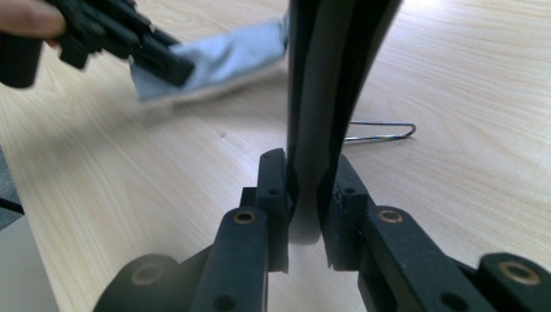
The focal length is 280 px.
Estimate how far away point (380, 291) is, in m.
0.067
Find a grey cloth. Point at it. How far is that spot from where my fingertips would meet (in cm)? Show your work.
Where the fingertips would meet: pixel (297, 172), depth ≈ 11.2 cm
Grey cloth: pixel (228, 55), depth ≈ 21.6 cm
Ahead = object depth - fingertip depth = 21.6 - 11.2 = 10.4 cm
Right of the fingertips ≈ -4.5 cm
Down from the fingertips ≈ -8.4 cm
Distance = √(ahead² + right² + down²) = √(10.4² + (-4.5)² + (-8.4)²) = 14.1 cm
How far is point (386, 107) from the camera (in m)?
0.211
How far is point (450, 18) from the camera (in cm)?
25.9
